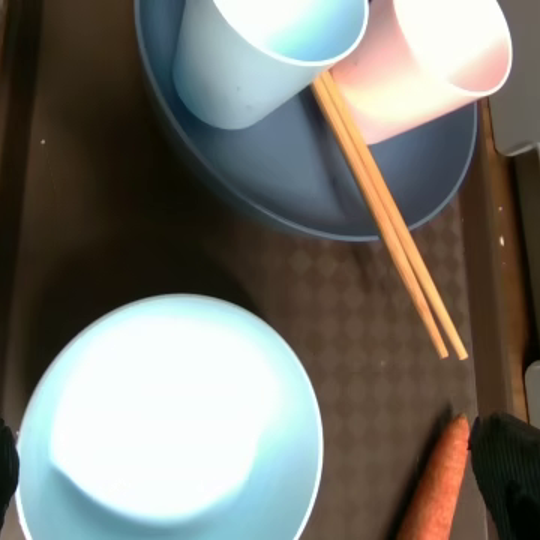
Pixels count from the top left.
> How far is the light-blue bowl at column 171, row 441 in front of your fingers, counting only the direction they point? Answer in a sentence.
Ignoring sideways offset, the light-blue bowl at column 171, row 441 is ahead of the fingertips along the gripper's axis by 0.095m.
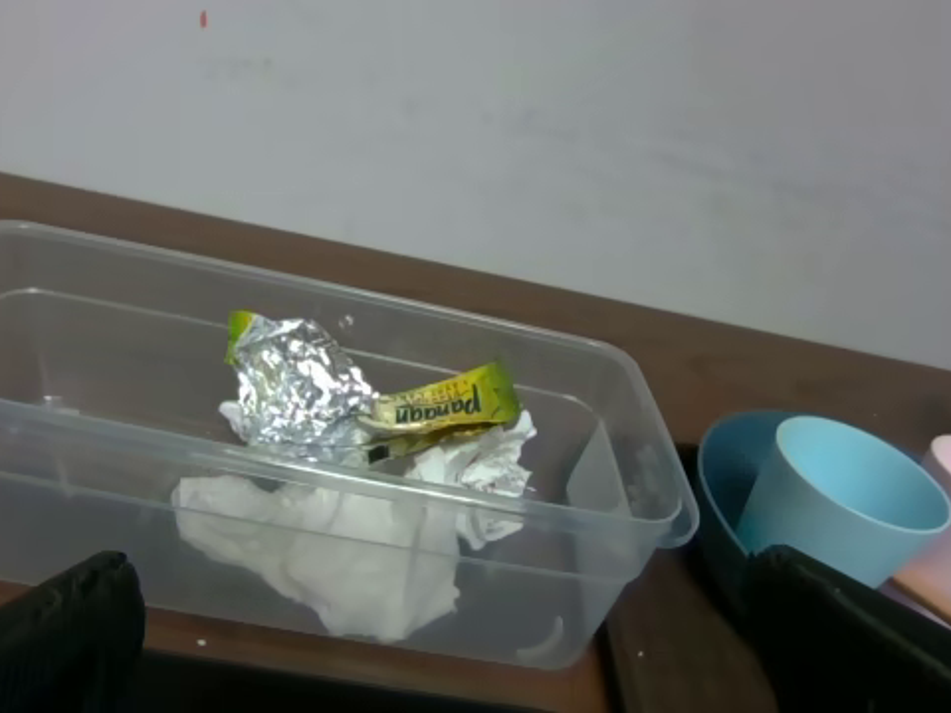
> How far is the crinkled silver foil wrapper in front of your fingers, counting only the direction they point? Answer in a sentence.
Ignoring sideways offset, the crinkled silver foil wrapper is ahead of the fingertips along the gripper's axis by 0.199m.
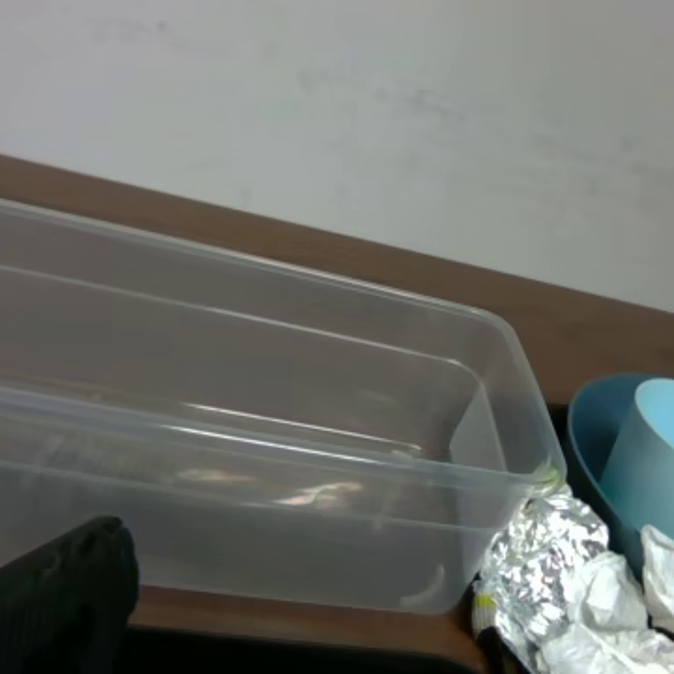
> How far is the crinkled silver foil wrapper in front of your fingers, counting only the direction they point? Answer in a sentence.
Ignoring sideways offset, the crinkled silver foil wrapper is ahead of the fingertips along the gripper's axis by 0.148m.
